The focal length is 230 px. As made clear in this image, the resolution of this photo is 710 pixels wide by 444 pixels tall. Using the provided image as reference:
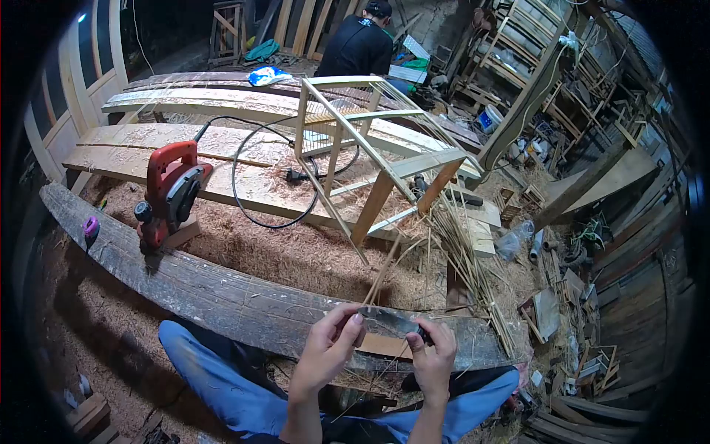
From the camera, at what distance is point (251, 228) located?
0.812m

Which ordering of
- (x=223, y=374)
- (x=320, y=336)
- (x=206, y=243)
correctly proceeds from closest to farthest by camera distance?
(x=320, y=336) < (x=223, y=374) < (x=206, y=243)

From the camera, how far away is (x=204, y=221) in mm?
793

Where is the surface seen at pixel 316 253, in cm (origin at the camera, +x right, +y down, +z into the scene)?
(-15.6, 11.1, 89.1)

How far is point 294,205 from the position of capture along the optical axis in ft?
1.670

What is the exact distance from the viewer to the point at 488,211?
2.247ft

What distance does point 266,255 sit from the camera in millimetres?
802

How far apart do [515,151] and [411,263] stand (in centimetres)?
233.2

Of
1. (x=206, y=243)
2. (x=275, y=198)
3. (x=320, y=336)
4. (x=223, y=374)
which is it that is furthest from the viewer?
(x=206, y=243)

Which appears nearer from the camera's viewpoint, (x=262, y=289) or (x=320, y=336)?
(x=320, y=336)

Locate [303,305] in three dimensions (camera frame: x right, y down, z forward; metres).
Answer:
(-0.095, 0.145, 0.389)

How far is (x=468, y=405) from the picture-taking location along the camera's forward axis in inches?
14.43

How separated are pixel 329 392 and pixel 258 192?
1.821 feet

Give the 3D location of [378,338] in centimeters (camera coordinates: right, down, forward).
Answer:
(4.2, 20.8, 38.0)

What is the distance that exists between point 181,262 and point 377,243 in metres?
0.779

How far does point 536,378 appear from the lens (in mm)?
919

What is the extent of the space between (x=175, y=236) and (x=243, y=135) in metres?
0.527

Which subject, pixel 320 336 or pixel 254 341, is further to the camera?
pixel 254 341

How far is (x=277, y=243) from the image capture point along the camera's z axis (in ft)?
2.736

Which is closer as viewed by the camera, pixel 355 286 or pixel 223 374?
pixel 223 374

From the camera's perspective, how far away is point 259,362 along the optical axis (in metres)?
0.685

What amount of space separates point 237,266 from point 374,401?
0.655 metres

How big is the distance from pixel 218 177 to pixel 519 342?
0.923 meters
